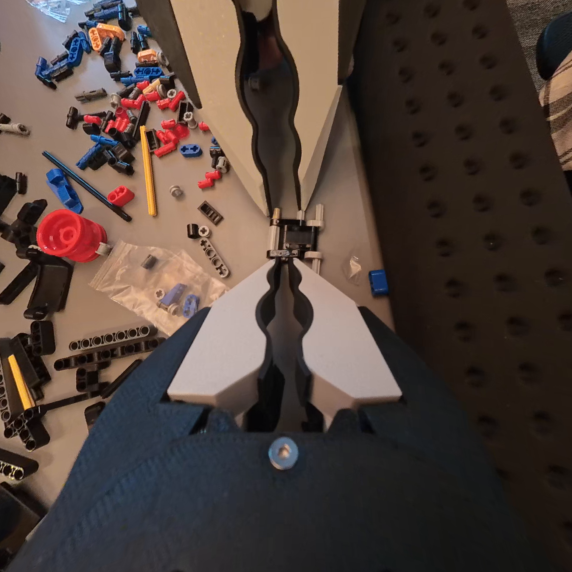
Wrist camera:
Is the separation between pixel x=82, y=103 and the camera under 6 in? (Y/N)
N.
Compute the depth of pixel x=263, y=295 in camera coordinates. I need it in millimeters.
100 mm.
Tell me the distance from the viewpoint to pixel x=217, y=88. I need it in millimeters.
109 mm.
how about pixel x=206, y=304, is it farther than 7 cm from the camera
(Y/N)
Y.
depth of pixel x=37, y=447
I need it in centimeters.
14.7 cm.
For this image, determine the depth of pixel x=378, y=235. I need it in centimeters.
14.7 cm.
